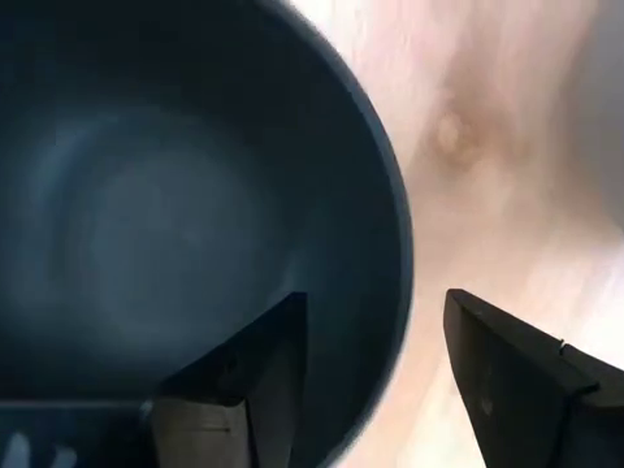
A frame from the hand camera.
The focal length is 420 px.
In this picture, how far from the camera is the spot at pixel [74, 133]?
About 15.3 cm.
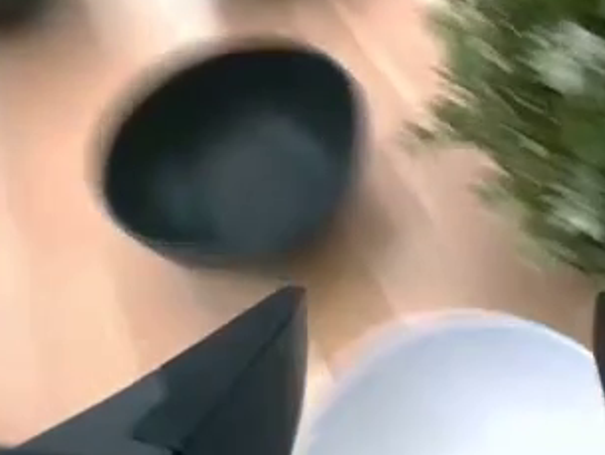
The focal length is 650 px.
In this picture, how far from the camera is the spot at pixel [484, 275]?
About 35.7 cm.
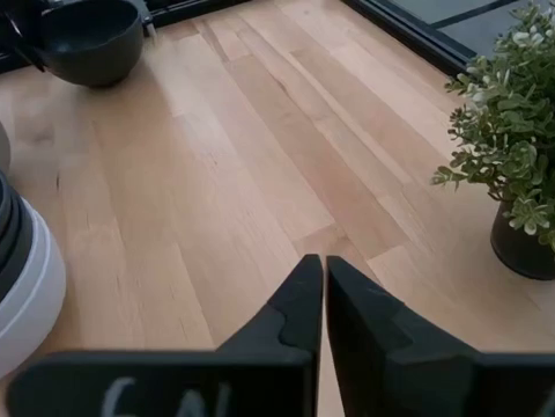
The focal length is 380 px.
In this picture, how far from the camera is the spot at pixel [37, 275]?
About 25.3 cm.
